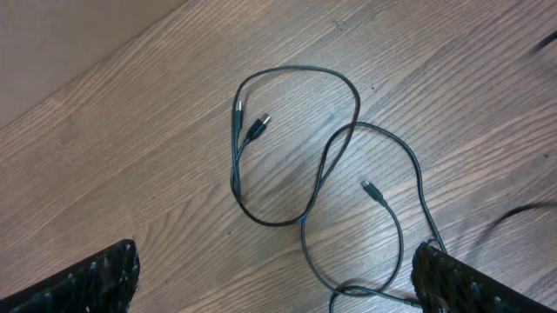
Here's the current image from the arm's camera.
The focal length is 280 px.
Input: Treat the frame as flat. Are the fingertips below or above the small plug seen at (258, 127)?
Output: In the frame, the fingertips are below the small plug seen at (258, 127).
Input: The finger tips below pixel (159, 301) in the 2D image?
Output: Nope.
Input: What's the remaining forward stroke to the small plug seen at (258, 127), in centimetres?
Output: Looks like 28.5 cm.
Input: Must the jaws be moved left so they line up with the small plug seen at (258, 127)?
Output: yep
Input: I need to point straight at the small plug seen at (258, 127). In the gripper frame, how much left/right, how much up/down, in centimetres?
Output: It's 2.8 cm to the left and 5.8 cm down in the gripper's frame.
